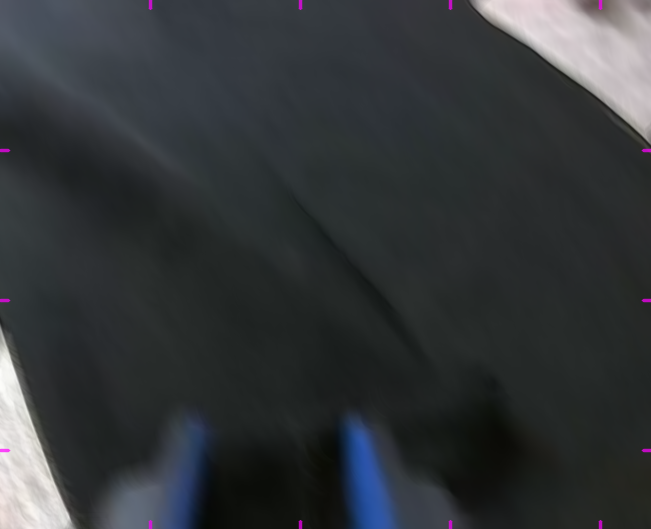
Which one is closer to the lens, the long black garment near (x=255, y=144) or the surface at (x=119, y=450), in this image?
The surface at (x=119, y=450).
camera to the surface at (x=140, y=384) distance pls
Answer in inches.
Approx. 4.8 in.
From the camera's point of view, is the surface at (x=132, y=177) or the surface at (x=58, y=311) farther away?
The surface at (x=132, y=177).
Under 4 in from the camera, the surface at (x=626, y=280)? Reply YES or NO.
NO.
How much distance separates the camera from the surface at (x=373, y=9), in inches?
Approx. 9.7 in.
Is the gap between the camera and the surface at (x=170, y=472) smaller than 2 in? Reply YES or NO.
NO.
